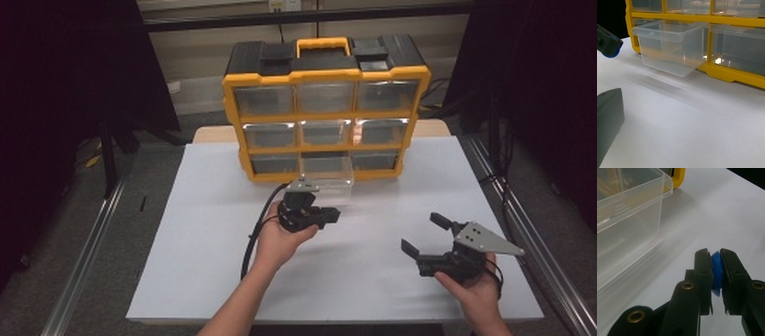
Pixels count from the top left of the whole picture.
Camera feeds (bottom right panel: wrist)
<question>Please determine how far apart pixel (607, 213) and pixel (625, 253) are. (Unit: cm)</question>
<answer>9.7 cm</answer>
<question>What's the z-distance of pixel (625, 253) from the camera in cm?</question>
<answer>20.3 cm</answer>
<question>What's the distance to pixel (642, 254) from the camera position in cm?</question>
<answer>21.1 cm</answer>
<question>what is distance of pixel (714, 203) to the camera
(Unit: cm)</question>
<answer>30.8 cm</answer>
<question>Find the depth of pixel (639, 290). (Unit: cm)</question>
<answer>18.2 cm</answer>
<question>How far is pixel (619, 312) from where the picture was taken in cm?</question>
<answer>16.6 cm</answer>
<question>Which has the lower depth value, pixel (757, 250) or pixel (607, 213)?</question>
<answer>pixel (607, 213)</answer>
<question>Measure how far pixel (757, 250) and pixel (642, 254) are from each other. (Unit: cm)</question>
<answer>18.9 cm</answer>
